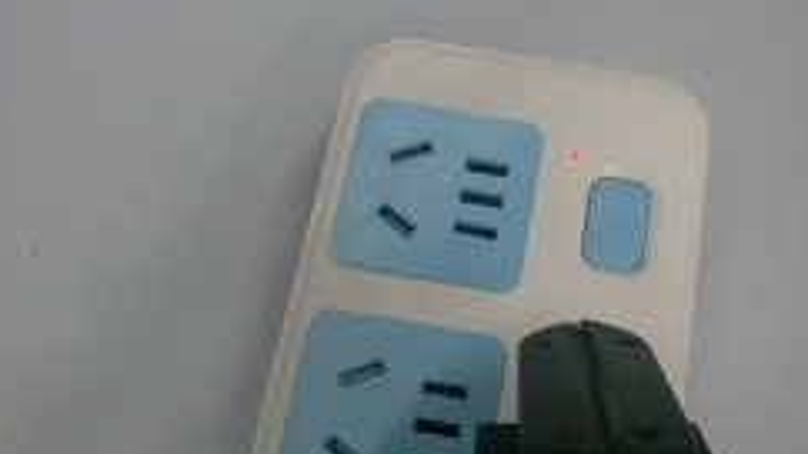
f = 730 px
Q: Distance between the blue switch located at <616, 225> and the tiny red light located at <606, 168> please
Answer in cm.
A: 1.2 cm
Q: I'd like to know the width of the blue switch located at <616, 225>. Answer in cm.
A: 1.2 cm
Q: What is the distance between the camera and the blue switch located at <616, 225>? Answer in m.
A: 0.134 m
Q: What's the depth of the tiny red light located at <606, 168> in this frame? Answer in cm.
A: 13.6 cm
